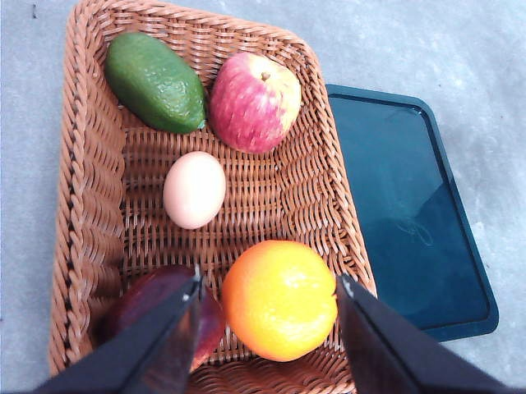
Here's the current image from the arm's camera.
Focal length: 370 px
Width of the egg @ [196, 190] please. Round it.

approx. 4 cm

Please report the distance between the lens and the dark reddish fruit @ [161, 285]. Round it.

approx. 21 cm

I need the width of the avocado @ [155, 83]. Round it.

approx. 5 cm

How broad is the apple @ [254, 101]? Round it.

approx. 7 cm

